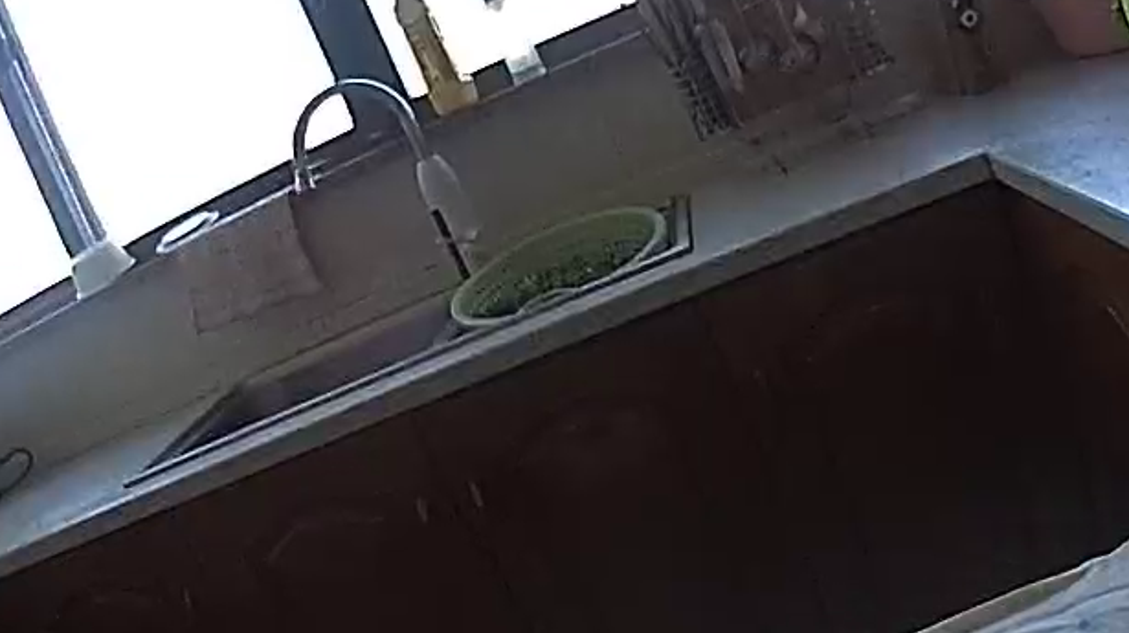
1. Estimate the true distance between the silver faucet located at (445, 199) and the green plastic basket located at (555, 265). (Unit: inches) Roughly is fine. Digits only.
10
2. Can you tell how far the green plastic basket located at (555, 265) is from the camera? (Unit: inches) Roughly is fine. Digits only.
58
